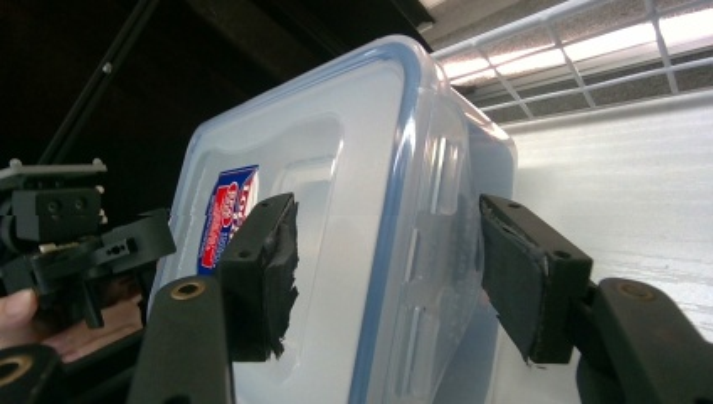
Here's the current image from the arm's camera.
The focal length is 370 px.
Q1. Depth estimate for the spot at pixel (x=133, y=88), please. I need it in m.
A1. 1.128 meters

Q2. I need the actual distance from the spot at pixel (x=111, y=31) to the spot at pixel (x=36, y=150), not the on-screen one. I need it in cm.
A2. 37.9 centimeters

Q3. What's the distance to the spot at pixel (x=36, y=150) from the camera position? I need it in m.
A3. 0.895 meters

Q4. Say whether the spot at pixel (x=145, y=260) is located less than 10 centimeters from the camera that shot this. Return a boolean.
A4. False

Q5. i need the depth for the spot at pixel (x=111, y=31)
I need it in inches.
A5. 39.5 inches

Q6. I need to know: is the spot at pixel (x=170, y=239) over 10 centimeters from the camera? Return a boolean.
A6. True

